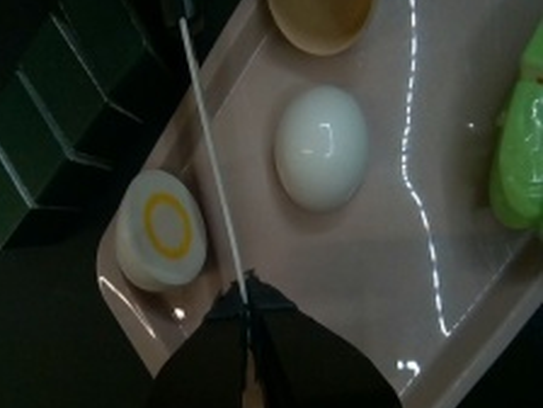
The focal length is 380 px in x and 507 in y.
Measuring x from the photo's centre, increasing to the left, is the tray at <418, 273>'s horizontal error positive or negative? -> negative
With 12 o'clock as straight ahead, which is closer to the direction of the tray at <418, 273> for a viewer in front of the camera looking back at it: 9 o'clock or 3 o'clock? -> 9 o'clock
